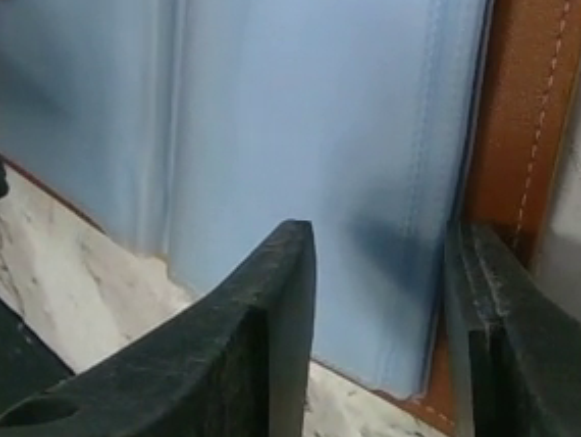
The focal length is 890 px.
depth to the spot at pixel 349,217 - 16.2 cm
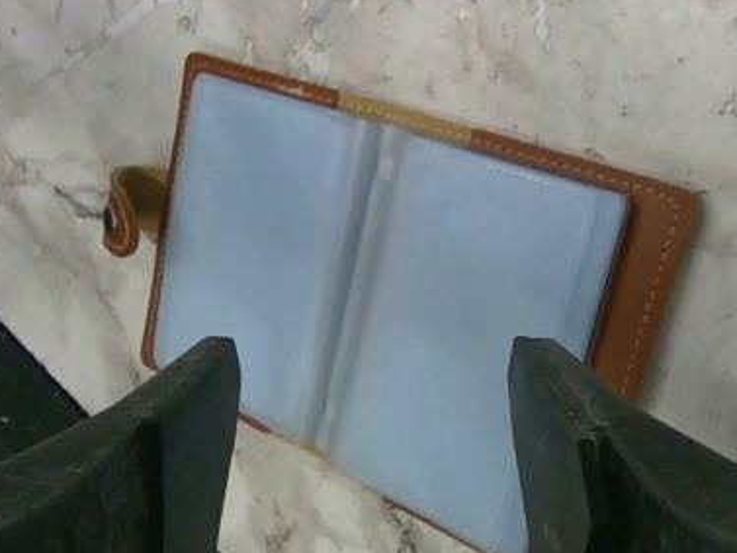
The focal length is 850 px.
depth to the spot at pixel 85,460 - 9.2 cm
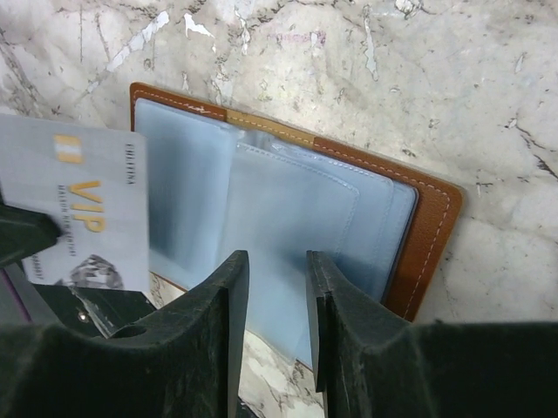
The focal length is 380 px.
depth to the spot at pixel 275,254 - 16.3 cm
